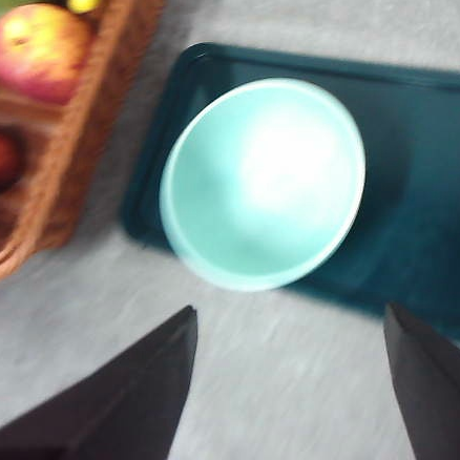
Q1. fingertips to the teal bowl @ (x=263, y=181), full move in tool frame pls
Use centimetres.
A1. Left 1.8 centimetres, down 2.9 centimetres, forward 20.6 centimetres.

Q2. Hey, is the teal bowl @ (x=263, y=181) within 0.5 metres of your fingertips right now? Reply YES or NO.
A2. YES.

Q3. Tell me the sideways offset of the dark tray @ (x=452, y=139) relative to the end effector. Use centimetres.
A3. Right 10.2 centimetres.

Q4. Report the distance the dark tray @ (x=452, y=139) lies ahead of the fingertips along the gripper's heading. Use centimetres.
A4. 18.8 centimetres.

